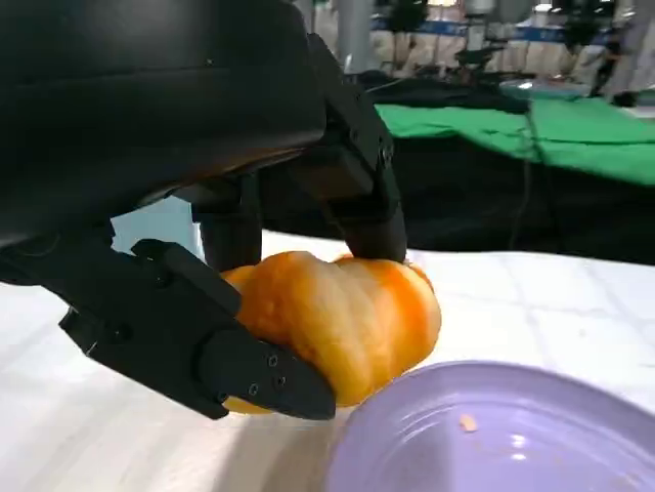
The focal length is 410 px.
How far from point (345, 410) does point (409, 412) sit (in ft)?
0.128

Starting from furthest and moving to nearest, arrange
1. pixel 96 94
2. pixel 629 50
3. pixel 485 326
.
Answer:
pixel 629 50 → pixel 485 326 → pixel 96 94

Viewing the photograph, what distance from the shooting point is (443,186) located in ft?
2.067

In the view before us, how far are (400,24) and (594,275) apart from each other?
3404 millimetres

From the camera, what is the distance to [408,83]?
0.949m

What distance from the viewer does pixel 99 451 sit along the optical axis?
0.203m

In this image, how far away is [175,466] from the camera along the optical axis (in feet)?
0.649

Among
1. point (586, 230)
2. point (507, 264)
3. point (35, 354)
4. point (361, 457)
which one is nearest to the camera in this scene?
point (361, 457)

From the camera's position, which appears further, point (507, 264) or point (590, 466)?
point (507, 264)

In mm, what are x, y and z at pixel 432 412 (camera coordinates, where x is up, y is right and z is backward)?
(-92, 56, -224)

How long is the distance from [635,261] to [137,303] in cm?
71.2

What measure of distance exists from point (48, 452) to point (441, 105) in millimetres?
838

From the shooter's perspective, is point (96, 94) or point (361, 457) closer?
point (96, 94)

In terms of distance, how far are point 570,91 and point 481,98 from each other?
486 millimetres

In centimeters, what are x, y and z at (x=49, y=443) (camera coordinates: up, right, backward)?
(-10.1, -14.6, -20.6)

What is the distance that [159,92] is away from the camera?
0.060 meters

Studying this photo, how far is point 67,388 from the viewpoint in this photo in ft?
0.783

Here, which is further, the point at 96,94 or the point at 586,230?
the point at 586,230

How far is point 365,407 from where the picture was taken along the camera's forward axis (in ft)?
0.680

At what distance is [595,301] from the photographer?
0.366m

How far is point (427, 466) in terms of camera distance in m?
0.201

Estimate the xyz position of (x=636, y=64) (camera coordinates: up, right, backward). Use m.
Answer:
(2.161, 3.556, -4.674)

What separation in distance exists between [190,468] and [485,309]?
0.257 m
